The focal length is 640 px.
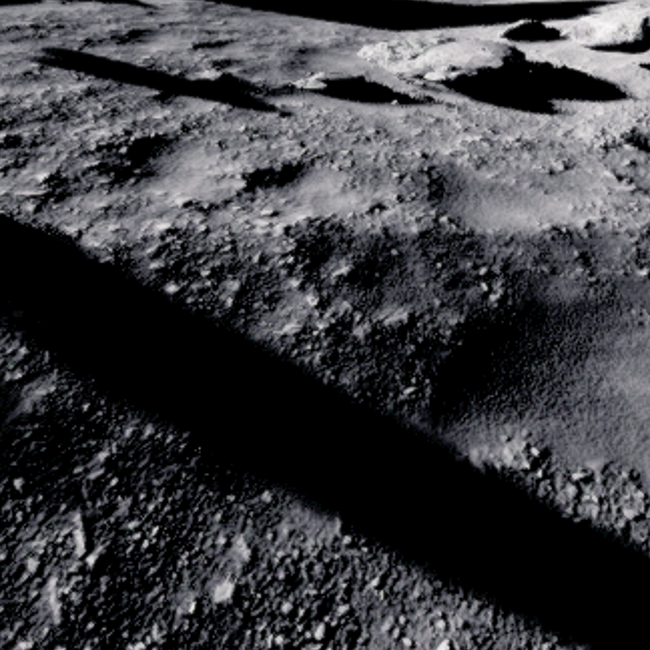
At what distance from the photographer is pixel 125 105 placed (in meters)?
5.35

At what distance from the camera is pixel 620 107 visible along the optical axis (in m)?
6.57

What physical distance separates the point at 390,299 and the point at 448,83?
4648 millimetres

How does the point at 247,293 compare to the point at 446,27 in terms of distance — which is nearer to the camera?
the point at 247,293

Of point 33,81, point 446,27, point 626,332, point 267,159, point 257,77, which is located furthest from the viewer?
point 446,27

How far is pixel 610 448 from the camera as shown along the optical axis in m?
3.04

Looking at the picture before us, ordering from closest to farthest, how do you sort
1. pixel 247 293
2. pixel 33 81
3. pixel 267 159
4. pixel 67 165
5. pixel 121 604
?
1. pixel 121 604
2. pixel 247 293
3. pixel 67 165
4. pixel 267 159
5. pixel 33 81

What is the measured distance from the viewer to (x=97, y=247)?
3.32 m

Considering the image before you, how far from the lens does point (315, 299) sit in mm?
3371

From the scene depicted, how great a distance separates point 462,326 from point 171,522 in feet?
5.96

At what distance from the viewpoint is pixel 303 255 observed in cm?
361

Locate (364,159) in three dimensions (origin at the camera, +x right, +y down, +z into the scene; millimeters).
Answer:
(266, -1265, 4897)

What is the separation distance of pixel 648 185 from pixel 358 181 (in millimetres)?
2228

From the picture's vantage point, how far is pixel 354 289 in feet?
11.4

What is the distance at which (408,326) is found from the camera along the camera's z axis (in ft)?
11.0

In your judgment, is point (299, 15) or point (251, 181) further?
point (299, 15)

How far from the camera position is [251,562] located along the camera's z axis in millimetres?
2323

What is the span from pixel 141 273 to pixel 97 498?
1.29m

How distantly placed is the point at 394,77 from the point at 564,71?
6.40 feet

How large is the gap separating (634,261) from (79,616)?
3.62 metres

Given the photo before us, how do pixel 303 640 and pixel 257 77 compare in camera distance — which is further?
pixel 257 77

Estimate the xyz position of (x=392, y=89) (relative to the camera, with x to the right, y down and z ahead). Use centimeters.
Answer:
(66, -248, 677)

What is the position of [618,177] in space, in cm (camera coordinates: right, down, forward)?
(217, -114, 521)
